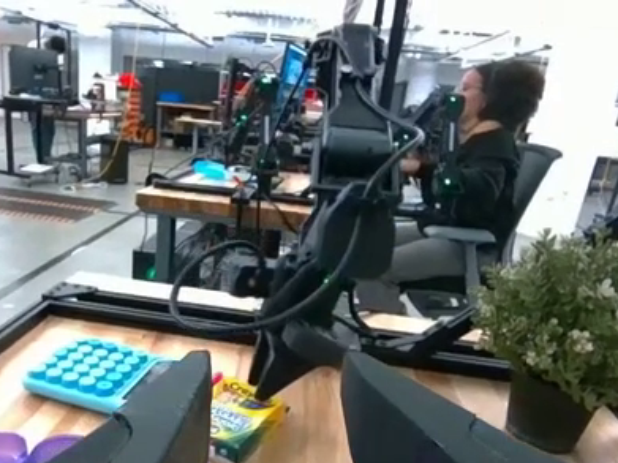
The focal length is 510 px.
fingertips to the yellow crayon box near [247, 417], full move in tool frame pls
Left: 0.3 centimeters, down: 22.6 centimeters and forward: 31.9 centimeters
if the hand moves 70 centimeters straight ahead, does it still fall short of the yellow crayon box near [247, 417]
Nope
